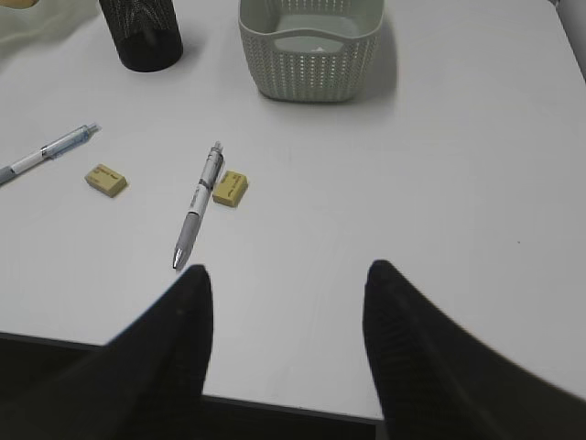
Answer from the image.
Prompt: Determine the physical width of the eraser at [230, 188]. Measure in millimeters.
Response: 26 millimeters.

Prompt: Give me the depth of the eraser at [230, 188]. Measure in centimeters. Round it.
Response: 41 centimeters.

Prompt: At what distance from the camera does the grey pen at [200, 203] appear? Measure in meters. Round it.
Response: 0.40 meters.

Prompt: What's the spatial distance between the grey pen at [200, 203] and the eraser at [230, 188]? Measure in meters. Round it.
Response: 0.03 meters.

